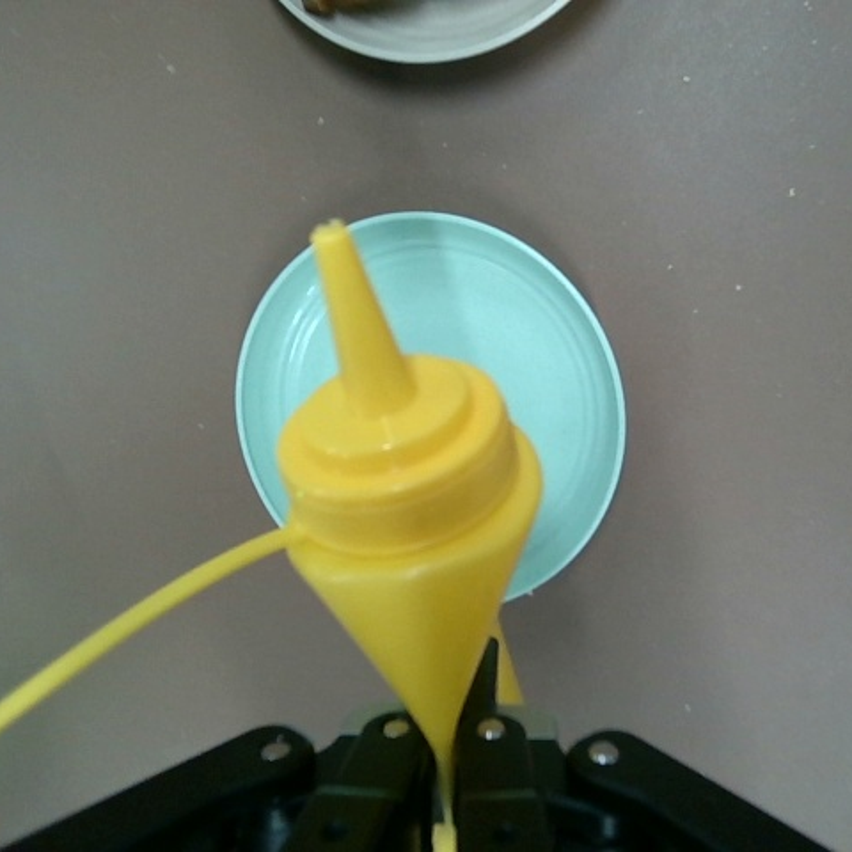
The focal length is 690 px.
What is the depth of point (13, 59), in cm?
36.9
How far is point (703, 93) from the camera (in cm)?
30.6
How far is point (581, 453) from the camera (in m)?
0.342
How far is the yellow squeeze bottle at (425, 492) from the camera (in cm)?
10.8
